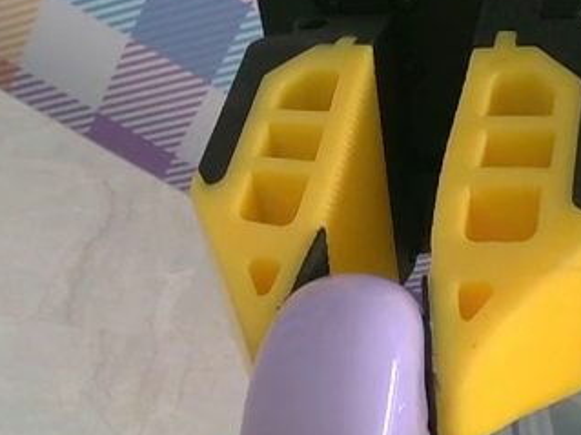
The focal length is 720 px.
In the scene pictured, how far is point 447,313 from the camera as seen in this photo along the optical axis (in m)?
0.095

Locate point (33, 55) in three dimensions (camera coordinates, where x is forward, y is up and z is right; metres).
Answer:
(0.720, 0.160, -0.252)

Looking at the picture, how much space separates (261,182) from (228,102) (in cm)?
2.0

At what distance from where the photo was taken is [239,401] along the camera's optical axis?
0.510 metres

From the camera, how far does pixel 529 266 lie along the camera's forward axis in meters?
0.095

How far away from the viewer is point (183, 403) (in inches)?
19.10

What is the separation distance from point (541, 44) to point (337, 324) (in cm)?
6.5

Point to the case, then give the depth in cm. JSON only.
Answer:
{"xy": [330, 386], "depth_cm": 7.7}

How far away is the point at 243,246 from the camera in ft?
0.365

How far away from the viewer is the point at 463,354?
92 millimetres

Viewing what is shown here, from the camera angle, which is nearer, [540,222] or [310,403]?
[310,403]

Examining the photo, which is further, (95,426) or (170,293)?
(170,293)

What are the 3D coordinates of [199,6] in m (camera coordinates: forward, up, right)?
(0.668, 0.195, -0.083)

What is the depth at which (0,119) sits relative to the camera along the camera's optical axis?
2.049 ft

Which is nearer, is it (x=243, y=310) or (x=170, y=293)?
(x=243, y=310)

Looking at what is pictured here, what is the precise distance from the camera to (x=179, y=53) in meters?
0.693

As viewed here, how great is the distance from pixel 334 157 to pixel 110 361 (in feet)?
1.323

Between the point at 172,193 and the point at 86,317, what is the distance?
18.8 cm
